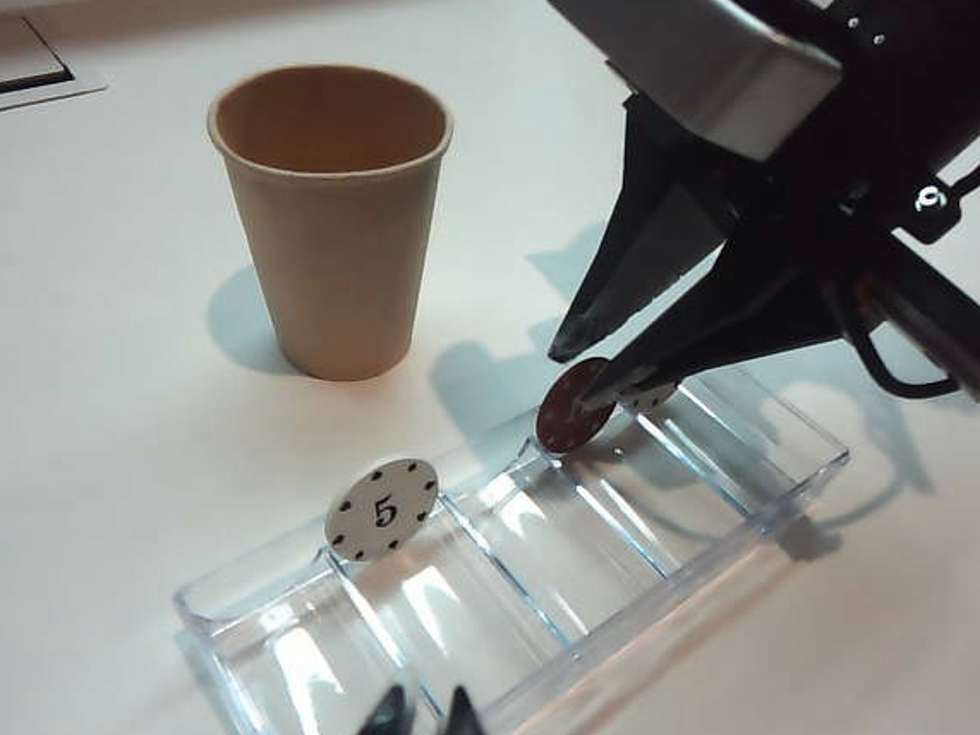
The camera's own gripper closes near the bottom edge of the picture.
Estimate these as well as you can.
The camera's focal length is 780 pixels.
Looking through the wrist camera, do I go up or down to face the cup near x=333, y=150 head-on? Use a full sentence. For the fingers to point right at the cup, the wrist-cam view says move up.
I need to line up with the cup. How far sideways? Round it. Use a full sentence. The horizontal offset in the image from the tool tip to the cup is 5 centimetres left.
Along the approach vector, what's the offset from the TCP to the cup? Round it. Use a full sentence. To be level with the cup, the gripper must still advance 23 centimetres.
